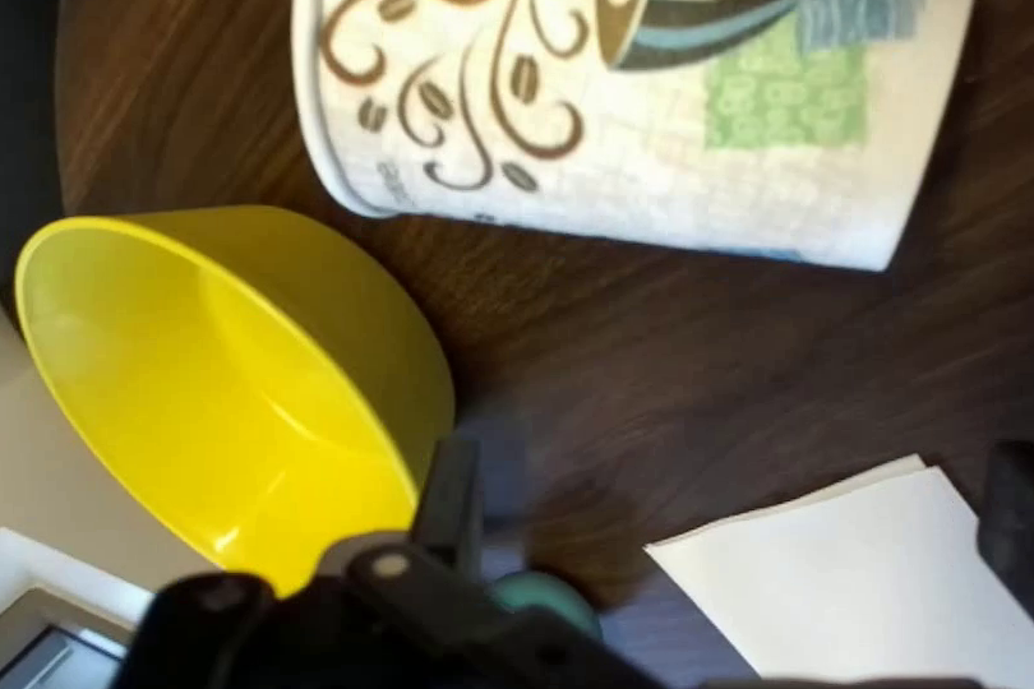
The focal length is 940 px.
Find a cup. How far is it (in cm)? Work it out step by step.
Position in the image: (655, 77)
Endpoints: (293, 32), (945, 102)
Span in pixels = √((945 - 293)² + (102 - 32)²) = 656 px
Actual span ≈ 11.9 cm
Distance from the camera = focal length × actual span / span in pixels = 940 × 11.9 / 656 = 17.1 cm
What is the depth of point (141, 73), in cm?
33.4
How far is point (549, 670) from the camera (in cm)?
8.9
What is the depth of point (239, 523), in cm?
38.4
